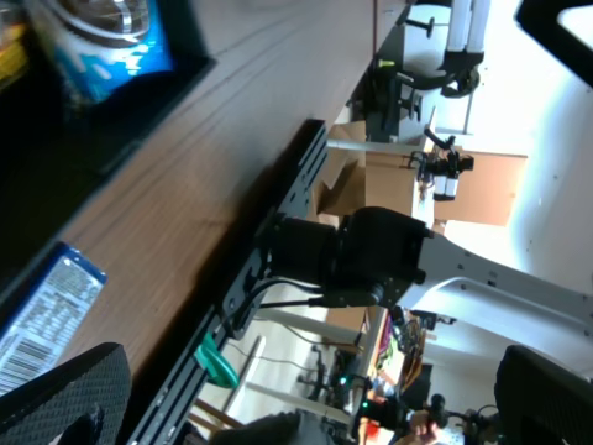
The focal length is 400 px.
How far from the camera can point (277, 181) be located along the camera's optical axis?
46.5 centimetres

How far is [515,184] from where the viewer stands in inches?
135.80

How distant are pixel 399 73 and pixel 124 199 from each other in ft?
11.676

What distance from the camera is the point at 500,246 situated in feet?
14.241

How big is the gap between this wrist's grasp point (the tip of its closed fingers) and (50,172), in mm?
109

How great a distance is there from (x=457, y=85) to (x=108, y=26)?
395.4cm

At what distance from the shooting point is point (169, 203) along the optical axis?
297 mm

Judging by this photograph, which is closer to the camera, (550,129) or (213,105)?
(213,105)

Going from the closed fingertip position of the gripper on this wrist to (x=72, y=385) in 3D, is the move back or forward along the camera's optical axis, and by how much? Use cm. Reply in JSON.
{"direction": "back", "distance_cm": 1.9}

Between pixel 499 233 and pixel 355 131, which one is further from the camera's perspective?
pixel 499 233

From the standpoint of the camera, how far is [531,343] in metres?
0.355

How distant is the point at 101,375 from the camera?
86mm

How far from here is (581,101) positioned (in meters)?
3.292

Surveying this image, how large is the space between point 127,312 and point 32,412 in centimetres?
22.2

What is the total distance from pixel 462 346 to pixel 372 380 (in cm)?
309.3

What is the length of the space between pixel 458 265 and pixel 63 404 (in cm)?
34.0

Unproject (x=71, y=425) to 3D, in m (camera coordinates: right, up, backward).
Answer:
(-0.044, -0.039, -0.078)

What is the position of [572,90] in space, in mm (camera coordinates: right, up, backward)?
(2323, 1107, -3269)

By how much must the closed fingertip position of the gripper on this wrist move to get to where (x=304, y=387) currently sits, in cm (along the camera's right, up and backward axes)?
(8.1, -161.1, -389.6)

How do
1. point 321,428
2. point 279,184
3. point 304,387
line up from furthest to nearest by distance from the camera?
point 304,387
point 321,428
point 279,184

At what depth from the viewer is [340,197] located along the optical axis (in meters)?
2.743

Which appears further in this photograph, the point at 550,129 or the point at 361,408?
the point at 550,129

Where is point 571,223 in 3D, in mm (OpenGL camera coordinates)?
(2765, -6, -3914)

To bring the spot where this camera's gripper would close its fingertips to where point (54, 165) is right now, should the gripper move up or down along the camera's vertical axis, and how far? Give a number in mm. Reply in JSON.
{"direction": "up", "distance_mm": 54}

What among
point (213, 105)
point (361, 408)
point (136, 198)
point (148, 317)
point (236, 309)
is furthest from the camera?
point (361, 408)

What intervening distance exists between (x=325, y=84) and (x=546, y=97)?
3629 millimetres

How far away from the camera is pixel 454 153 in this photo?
86.56 inches
